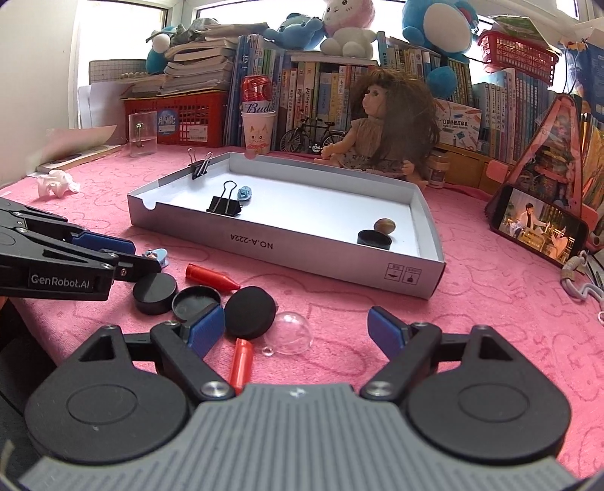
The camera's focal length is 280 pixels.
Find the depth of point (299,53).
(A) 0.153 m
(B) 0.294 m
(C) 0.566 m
C
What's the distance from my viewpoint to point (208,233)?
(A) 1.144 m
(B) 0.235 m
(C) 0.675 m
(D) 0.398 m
B
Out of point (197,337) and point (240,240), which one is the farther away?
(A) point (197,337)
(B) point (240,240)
B
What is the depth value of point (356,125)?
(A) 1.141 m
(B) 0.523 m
B
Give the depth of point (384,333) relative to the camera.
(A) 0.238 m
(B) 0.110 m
B
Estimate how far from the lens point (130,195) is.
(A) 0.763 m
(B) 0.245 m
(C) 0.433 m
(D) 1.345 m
B
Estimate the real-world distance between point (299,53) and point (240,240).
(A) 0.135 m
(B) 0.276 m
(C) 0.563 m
C
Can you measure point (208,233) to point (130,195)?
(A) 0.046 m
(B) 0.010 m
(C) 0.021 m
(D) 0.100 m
D
